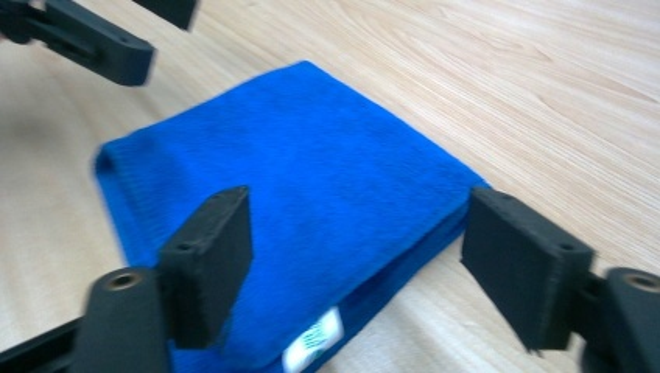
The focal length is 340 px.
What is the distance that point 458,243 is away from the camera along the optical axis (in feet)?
0.542

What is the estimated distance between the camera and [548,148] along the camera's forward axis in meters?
0.203

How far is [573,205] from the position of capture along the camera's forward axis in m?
0.177

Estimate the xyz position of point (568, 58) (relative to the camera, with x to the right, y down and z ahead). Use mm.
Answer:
(187, -100, 262)

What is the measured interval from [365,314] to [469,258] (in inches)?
2.48

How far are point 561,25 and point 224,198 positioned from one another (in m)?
0.339

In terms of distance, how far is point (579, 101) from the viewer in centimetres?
22.9

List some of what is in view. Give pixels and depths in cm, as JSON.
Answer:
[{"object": "cloth", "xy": [288, 202], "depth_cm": 15.3}, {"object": "small white label", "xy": [312, 341], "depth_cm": 12.0}]

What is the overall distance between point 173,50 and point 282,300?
251 millimetres

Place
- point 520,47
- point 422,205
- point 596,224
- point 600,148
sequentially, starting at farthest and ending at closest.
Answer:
point 520,47, point 600,148, point 596,224, point 422,205

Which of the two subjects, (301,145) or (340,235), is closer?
(340,235)

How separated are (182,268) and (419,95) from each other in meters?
0.211

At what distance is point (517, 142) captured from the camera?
20.7 cm

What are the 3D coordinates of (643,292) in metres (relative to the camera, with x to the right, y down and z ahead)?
(0.054, 0.018, 0.058)

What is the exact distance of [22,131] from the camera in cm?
22.5

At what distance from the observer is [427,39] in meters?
0.284

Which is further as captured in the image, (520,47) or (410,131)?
(520,47)

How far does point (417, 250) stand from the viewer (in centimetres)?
14.7
